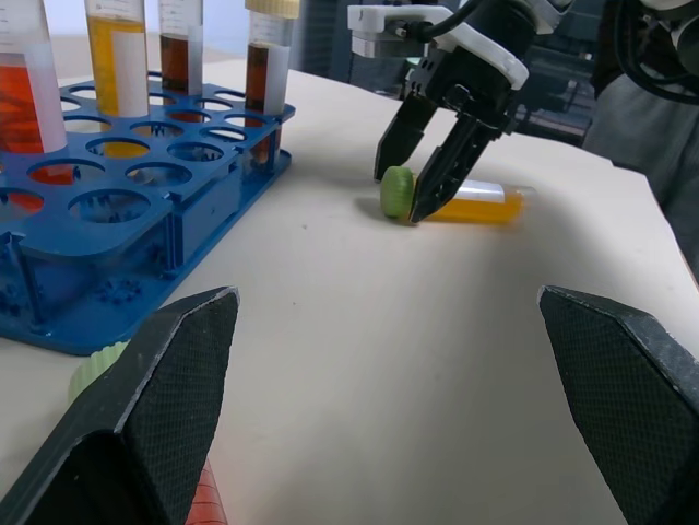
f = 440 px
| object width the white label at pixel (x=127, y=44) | 1.7 cm |
